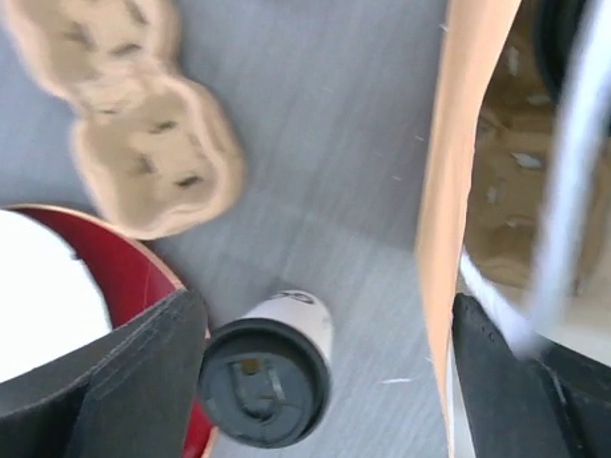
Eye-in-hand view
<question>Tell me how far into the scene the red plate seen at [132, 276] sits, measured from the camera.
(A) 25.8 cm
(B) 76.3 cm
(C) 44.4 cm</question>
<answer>C</answer>
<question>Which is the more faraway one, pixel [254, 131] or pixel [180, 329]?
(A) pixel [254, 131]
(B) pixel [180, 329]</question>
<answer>A</answer>
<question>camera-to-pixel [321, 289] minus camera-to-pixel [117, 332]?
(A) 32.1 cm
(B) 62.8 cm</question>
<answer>A</answer>
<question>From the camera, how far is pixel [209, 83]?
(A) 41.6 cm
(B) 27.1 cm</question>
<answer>A</answer>
